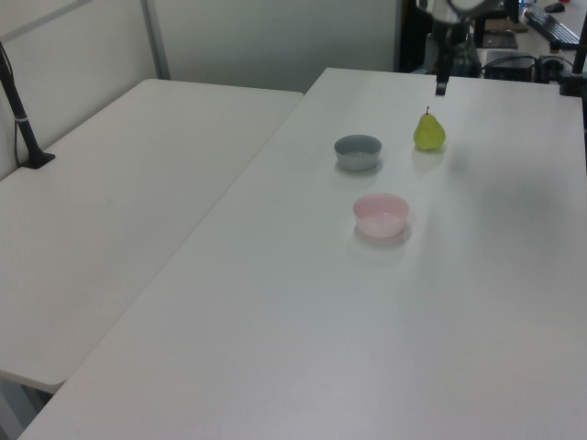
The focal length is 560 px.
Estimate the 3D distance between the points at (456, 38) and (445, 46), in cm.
2.7
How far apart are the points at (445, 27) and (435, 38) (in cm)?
3.7
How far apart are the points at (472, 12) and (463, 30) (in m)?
0.165
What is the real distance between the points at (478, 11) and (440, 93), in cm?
25.7
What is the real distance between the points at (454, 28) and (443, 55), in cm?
6.2
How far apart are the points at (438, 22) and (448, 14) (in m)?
0.050
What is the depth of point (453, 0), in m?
1.041
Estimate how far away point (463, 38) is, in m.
1.210
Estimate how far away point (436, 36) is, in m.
1.214
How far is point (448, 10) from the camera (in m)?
1.157
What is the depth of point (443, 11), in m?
1.163
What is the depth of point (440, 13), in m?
1.170
